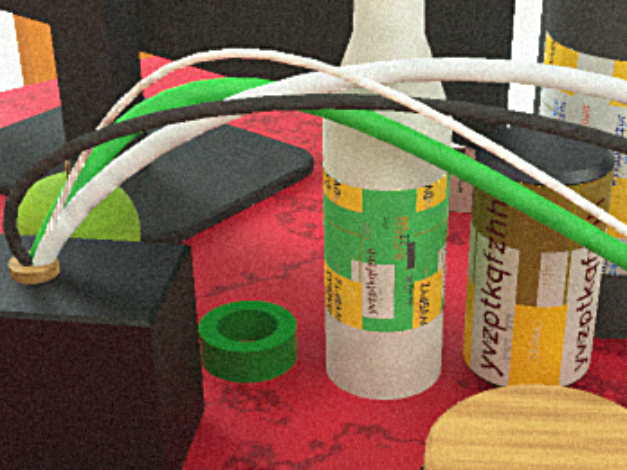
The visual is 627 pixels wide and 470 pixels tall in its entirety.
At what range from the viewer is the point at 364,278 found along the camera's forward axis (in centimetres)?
56.2

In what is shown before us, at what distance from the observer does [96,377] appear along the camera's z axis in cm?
49.7

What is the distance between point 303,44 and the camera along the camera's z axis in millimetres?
694

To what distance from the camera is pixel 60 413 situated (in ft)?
1.668

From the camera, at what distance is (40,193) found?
665mm

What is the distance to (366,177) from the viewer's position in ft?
1.765

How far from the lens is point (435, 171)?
54.4 centimetres

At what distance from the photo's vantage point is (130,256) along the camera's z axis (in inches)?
20.87

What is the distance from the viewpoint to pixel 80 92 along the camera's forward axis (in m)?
0.801
